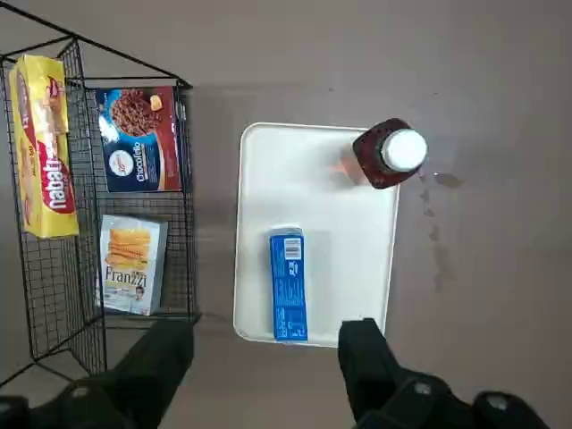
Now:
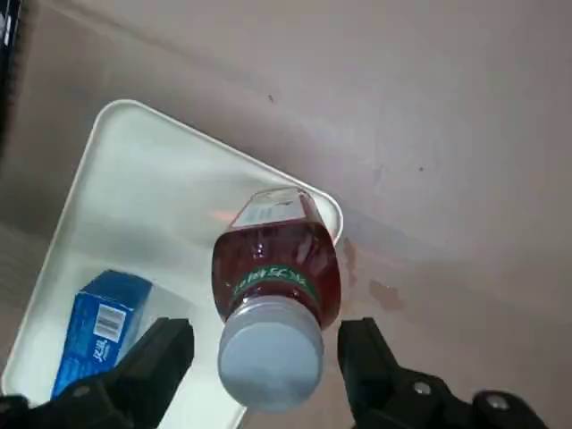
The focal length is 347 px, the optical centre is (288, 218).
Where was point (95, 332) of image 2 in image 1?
[286, 258]
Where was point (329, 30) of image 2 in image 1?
[351, 38]
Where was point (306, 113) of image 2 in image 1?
[356, 89]
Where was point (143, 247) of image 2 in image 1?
[289, 207]
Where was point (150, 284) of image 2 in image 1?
[301, 229]
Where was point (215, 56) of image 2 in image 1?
[293, 79]
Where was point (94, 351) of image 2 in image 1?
[289, 271]
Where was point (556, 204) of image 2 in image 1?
[536, 77]
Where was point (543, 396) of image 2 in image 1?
out of view
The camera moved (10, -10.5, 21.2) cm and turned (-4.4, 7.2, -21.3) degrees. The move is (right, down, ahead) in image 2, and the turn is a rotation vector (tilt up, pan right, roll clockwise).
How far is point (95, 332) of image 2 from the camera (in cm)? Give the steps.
Match in image 1: (286, 258)
Lens distortion: small
With the camera's turn undone = (286, 258) rotated by (4.4, -7.2, 21.3) degrees = (234, 221)
Shift in x = 234 - 95 = 139 px
Pixels from centre = 234 - 288 = -54 px
Depth = (focal length * move right - pixels from centre * move ahead) / shift = (347 * 10 - (-54) * 21.2) / 139 = (3470 - (-1144.8)) / 139 = 4614.8 / 139 = 33.2 cm
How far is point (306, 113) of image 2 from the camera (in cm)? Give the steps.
Match in image 1: (356, 89)
Lens distortion: small
With the camera's turn undone = (356, 89) rotated by (4.4, -7.2, 21.3) degrees = (361, 88)
Shift in x = 361 - 306 = 55 px
Pixels from centre = 361 - 288 = 73 px
Depth = (focal length * move right - pixels from centre * move ahead) / shift = (347 * 10 - 73 * 21.2) / 55 = (3470 - 1547.6) / 55 = 1922.4 / 55 = 35.0 cm
